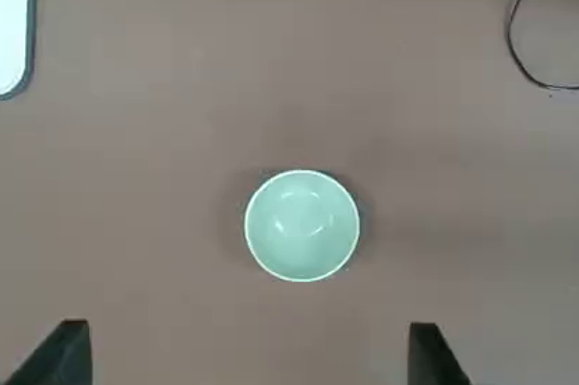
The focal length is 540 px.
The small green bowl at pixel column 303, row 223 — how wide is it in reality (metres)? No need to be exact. 0.13 m
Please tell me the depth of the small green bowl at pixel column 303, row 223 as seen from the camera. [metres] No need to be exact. 0.62 m
